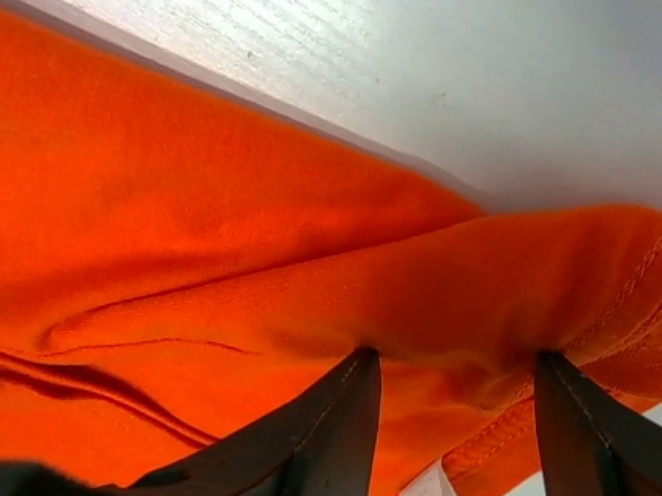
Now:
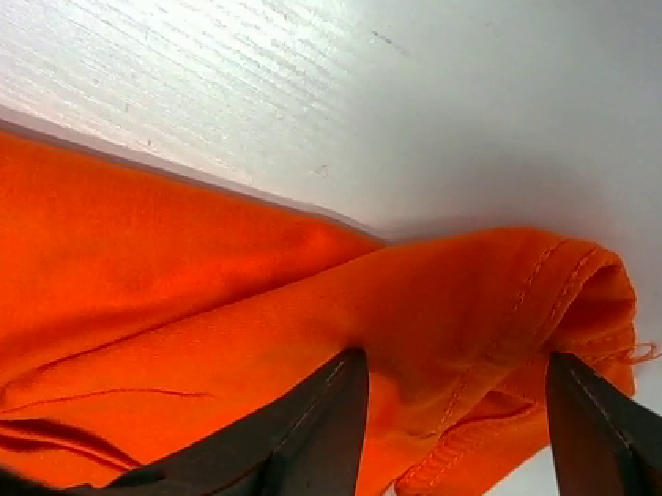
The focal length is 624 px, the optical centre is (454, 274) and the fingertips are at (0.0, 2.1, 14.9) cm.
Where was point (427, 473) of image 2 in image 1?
[478, 450]
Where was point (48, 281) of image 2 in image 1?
[108, 215]
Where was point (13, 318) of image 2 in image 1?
[62, 255]
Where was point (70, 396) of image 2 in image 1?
[119, 342]
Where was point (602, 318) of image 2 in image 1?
out of view
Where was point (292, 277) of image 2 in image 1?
[377, 239]
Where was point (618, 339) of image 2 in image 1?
out of view
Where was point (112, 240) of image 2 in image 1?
[188, 176]
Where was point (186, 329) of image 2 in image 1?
[254, 284]
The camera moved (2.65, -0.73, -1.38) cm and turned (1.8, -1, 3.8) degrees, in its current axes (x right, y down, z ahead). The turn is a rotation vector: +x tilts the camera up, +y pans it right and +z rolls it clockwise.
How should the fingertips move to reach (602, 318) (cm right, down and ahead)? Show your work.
Same point in image 1: out of view, so can't triangulate
Depth by eye ~ 15.0 cm
Right of the camera = (x - centre x) * depth / focal length = (602 - 454) * 15.0 / 624 = 3.6 cm
Down from the camera = (y - centre y) * depth / focal length = (318 - 274) * 15.0 / 624 = 1.1 cm
Offset = (right, down, depth) - fingertips = (3.6, 1.1, 15.0) - (0.0, 2.1, 14.9) = (3.6, -1.0, 0.1) cm
Between the fingers? maybe
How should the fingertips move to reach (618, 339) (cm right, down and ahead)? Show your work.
Same point in image 1: out of view, so can't triangulate
Depth by eye ~ 15.7 cm
Right of the camera = (x - centre x) * depth / focal length = (618 - 454) * 15.7 / 624 = 4.1 cm
Down from the camera = (y - centre y) * depth / focal length = (339 - 274) * 15.7 / 624 = 1.6 cm
Offset = (right, down, depth) - fingertips = (4.1, 1.6, 15.7) - (0.0, 2.1, 14.9) = (4.1, -0.5, 0.8) cm
Between the fingers? maybe
